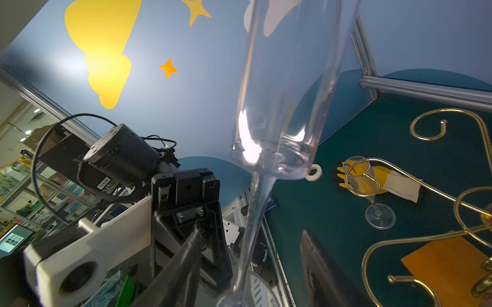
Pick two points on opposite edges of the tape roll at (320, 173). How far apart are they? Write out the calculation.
Real span ~ 7.6 cm
Edges: (306, 179), (320, 166)
Apparent span = sqrt((320 - 306)**2 + (179 - 166)**2) = 19 px
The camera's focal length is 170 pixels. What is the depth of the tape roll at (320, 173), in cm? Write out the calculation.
Depth = focal length * real span / apparent span = 170 * 7.6 / 19 = 68.0 cm
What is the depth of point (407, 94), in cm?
62.8
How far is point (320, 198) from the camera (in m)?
0.625
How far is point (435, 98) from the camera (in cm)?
54.1
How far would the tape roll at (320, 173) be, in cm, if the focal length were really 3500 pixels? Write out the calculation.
Depth = focal length * real span / apparent span = 3500 * 7.6 / 19 = 1400.0 cm
